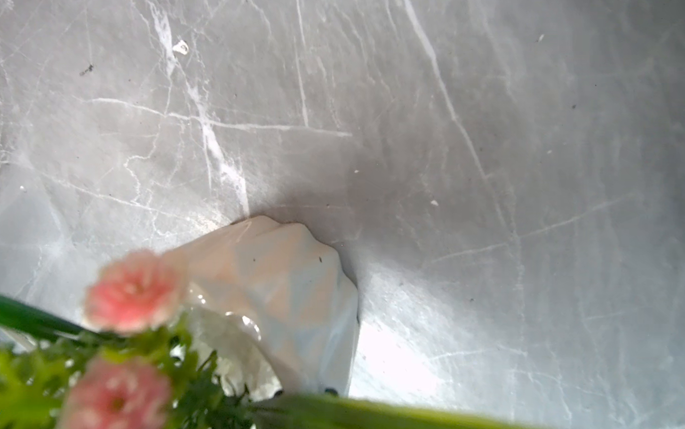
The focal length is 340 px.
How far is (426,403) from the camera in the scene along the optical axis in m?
0.169

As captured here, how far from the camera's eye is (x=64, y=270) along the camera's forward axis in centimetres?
18.5

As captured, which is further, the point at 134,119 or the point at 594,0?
the point at 134,119

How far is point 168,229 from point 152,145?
42 millimetres

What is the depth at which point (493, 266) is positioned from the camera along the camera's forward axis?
0.156m

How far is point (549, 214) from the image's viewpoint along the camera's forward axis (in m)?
0.150

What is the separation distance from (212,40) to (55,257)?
0.502ft

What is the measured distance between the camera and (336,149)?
0.156m

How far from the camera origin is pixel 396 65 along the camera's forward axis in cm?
14.9

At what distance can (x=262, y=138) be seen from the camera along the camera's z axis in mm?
160

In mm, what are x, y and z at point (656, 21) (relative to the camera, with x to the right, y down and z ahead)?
(114, -65, 136)

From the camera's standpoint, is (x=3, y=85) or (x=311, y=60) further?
(x=3, y=85)

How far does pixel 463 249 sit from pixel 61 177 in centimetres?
21.8

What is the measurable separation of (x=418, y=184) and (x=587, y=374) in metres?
0.106

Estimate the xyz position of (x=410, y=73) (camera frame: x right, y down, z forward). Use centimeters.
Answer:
(2.8, -5.6, 14.8)

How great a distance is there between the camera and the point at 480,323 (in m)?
0.160

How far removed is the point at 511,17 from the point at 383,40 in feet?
0.163

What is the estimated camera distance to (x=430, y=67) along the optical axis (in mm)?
147

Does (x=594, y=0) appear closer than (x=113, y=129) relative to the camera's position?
Yes

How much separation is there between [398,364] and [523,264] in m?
0.071

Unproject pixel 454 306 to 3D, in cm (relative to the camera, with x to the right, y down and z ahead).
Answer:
(5.0, 3.9, 16.0)
